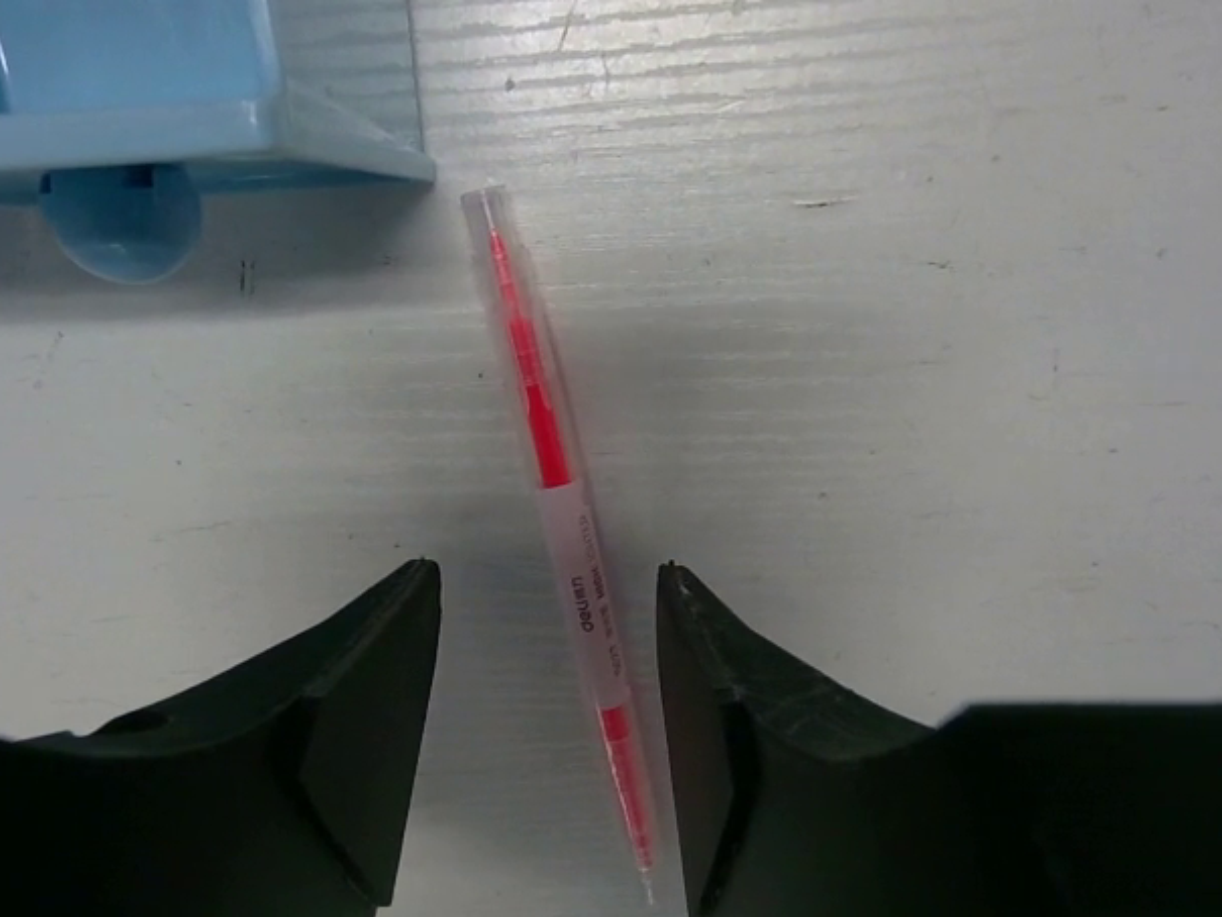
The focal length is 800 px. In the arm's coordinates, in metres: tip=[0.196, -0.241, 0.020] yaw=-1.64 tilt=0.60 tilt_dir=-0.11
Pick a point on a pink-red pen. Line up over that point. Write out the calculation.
Pink-red pen: pixel (518, 318)
Spot straight below the gripper: (544, 562)
Gap right in the image: about -0.004 m
Gap up in the image: about 0.048 m
Image right, in the arm's axes = (cos(yaw), sin(yaw)) = (cos(-1.64), sin(-1.64)) = (-0.069, -0.998)
Image up, in the arm's axes = (-sin(yaw), cos(yaw)) = (0.998, -0.069)
Move = gap right * image right + gap up * image up = -0.004 * (-0.069, -0.998) + 0.048 * (0.998, -0.069) = (0.048, 0.001) m
New position = tip + move = (0.196, -0.241) + (0.048, 0.001) = (0.244, -0.240) m
Length of the move = sqrt(0.048^2 + 0.001^2) = 0.048 m
Already lined up (within 0.02 m)? 0.048 >= 0.02, so no
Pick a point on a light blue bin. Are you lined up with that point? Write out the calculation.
Light blue bin: pixel (231, 75)
Spot straight below the gripper: (544, 562)
Gap right in the image: about -0.051 m
Gap up in the image: about 0.089 m
Image right, in the arm's axes = (cos(yaw), sin(yaw)) = (cos(-1.64), sin(-1.64)) = (-0.069, -0.998)
Image up, in the arm's axes = (-sin(yaw), cos(yaw)) = (0.998, -0.069)
Move = gap right * image right + gap up * image up = -0.051 * (-0.069, -0.998) + 0.089 * (0.998, -0.069) = (0.092, 0.045) m
New position = tip + move = (0.196, -0.241) + (0.092, 0.045) = (0.288, -0.196) m
Length of the move = sqrt(0.092^2 + 0.045^2) = 0.102 m
Lined up (within 0.02 m)? 0.102 >= 0.02, so no
